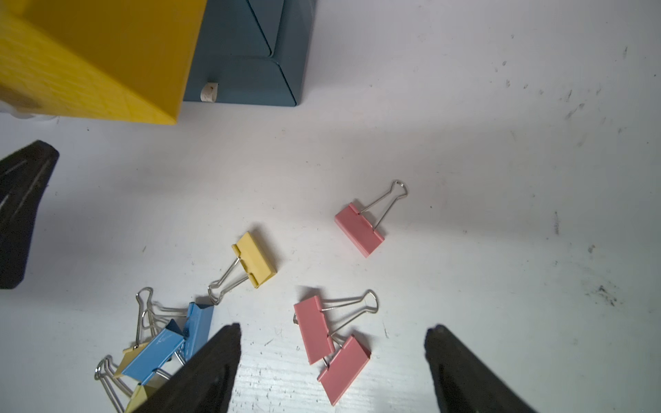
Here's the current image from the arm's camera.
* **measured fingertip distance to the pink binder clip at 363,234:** 154 millimetres
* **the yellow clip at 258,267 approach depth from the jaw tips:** 127 millimetres
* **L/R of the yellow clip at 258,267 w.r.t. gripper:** left
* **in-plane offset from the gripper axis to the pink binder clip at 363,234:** right: 32 millimetres and down: 48 millimetres
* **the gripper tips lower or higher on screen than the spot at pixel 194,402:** higher
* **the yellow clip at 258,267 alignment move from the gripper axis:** left: 79 millimetres and down: 77 millimetres
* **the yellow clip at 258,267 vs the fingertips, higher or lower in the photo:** higher
